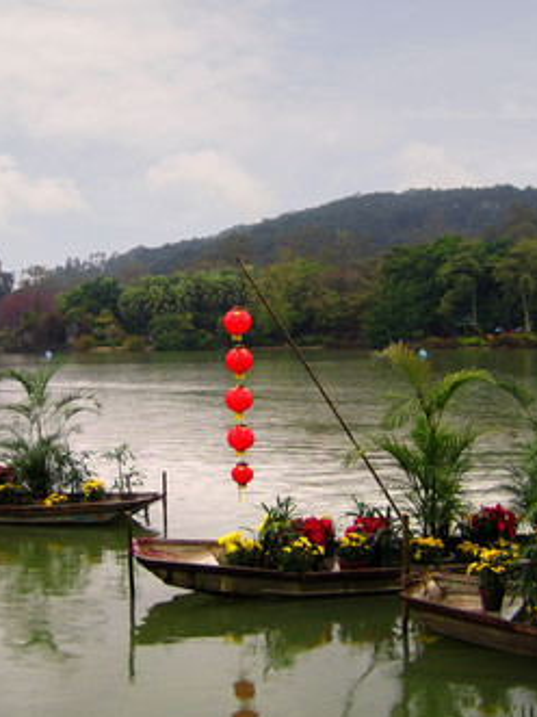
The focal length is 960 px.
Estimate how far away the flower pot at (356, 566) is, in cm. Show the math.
Edge pixels: (339, 567), (370, 567)
Real size ≈ 37.8 cm
Apparent size = 370 − 339 = 31 px
Distance = focal length × real size ÷ apparent size = 960 × 37.8 ÷ 31 = 1170.6 cm
